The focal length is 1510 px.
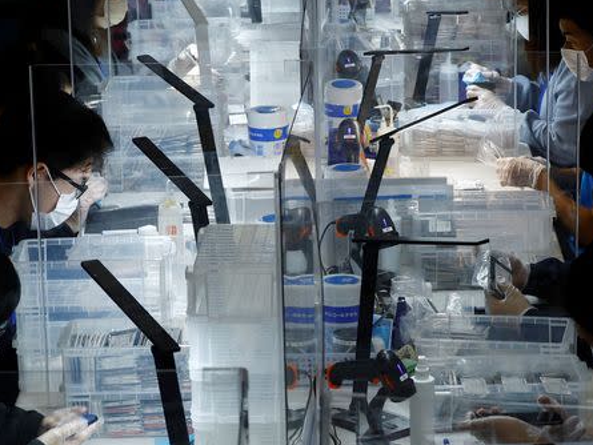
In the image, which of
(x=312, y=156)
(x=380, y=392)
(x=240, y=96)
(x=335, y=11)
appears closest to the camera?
(x=380, y=392)

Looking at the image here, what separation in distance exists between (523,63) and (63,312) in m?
2.23

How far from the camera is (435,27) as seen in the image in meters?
5.09

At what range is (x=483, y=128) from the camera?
15.4 feet

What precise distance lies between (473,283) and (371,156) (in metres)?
0.69

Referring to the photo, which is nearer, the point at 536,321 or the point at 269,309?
the point at 269,309

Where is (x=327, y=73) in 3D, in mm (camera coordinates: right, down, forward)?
(98, -476, 4838)

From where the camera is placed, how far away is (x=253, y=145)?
452 cm

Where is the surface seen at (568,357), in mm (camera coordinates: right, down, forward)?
(553, 275, 3059)

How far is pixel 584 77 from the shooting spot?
5.07m

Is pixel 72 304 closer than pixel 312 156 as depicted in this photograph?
Yes

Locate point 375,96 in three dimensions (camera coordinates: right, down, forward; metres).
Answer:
(0.24, -0.39, 4.70)

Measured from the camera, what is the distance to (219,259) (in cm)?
270

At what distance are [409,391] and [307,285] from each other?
289mm

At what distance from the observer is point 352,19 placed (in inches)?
231

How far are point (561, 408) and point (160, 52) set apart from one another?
293cm

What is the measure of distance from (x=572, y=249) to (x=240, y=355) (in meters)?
1.91

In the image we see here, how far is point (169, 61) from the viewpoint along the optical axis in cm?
506

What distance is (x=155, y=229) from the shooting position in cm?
354

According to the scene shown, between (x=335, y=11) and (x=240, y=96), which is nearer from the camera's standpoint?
(x=240, y=96)

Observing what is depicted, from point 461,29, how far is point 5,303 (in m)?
2.45

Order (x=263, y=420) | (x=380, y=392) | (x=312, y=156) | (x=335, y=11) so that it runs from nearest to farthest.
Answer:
(x=263, y=420) → (x=380, y=392) → (x=312, y=156) → (x=335, y=11)

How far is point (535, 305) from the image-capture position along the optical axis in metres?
3.76
